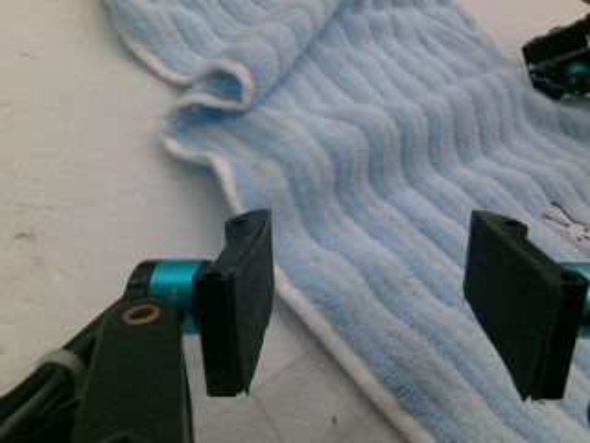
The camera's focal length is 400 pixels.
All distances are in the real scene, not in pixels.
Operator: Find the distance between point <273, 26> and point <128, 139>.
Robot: Approx. 9.0 cm
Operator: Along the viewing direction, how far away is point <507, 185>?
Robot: Approx. 18.1 cm
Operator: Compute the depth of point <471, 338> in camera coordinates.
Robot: Approx. 11.8 cm
